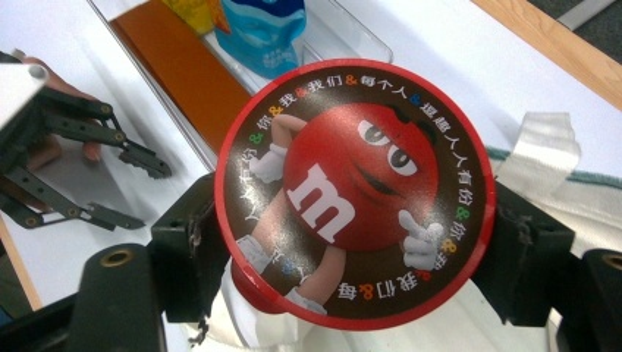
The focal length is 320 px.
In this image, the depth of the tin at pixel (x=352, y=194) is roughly 7.8 centimeters.
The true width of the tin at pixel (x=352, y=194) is 6.6 centimeters.
